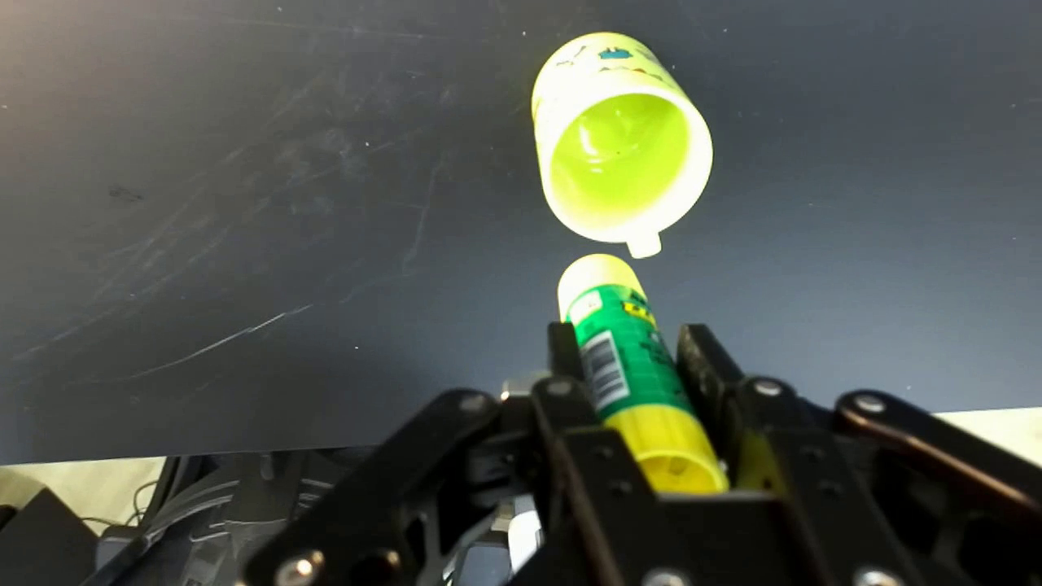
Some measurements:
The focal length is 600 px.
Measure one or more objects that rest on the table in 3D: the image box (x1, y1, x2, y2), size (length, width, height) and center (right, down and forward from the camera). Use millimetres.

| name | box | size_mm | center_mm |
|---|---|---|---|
| yellow plastic cup | [532, 33, 712, 258] | [95, 91, 99] | [50, -91, 339] |

